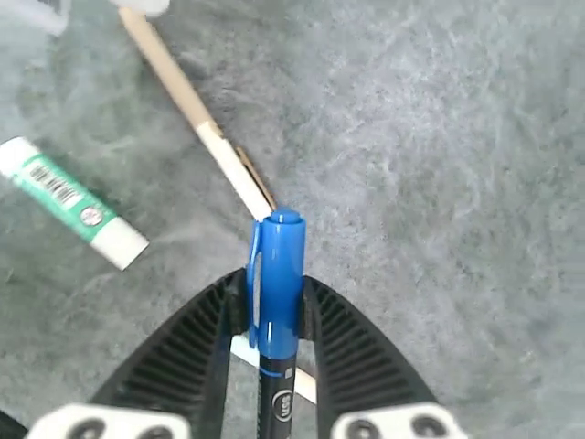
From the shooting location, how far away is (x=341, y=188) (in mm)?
228

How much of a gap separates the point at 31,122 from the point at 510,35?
0.253 metres

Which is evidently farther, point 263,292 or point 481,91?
point 481,91

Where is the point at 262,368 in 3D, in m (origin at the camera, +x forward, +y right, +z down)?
(0.132, -0.012, 0.047)

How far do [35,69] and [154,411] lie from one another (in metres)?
0.202

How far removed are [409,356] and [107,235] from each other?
187 millimetres

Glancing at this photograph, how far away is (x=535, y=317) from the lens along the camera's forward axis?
252 millimetres

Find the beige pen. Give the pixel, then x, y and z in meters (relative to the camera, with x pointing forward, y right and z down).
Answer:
[197, 123], at (0.213, -0.053, -0.050)

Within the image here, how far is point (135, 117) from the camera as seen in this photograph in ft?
0.706

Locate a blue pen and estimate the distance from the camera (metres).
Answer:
(274, 274), 0.124 metres

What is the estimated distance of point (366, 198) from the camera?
23.0cm

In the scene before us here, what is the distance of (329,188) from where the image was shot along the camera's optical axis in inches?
8.98

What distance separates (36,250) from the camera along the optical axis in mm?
229

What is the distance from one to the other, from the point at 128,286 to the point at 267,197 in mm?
95

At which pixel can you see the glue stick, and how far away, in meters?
[69,200], 0.208 meters

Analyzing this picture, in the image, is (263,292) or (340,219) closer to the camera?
(263,292)

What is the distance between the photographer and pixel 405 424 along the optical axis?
7.7cm

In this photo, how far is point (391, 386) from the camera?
0.287 feet

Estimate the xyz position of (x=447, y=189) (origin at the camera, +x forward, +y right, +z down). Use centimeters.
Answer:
(23.1, 8.3, -1.7)
